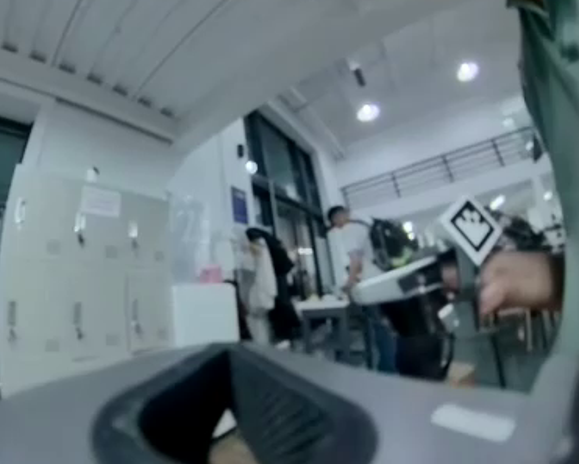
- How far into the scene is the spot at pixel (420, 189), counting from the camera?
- It's roughly 6.51 m from the lens.
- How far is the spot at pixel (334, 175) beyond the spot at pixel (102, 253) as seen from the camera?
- Looks like 6.58 m.
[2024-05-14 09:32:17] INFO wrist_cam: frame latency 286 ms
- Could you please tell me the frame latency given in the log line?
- 286 ms
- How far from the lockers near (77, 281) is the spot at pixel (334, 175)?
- 7.40 m or so.
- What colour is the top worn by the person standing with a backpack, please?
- White or light grey
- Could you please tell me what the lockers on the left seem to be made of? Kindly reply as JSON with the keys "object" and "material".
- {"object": "lockers", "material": "metal"}
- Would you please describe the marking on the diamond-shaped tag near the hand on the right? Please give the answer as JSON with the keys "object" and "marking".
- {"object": "diamond-shaped tag", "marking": "black and white square pattern, like a fiducial marker"}
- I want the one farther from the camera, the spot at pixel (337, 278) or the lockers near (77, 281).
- the spot at pixel (337, 278)
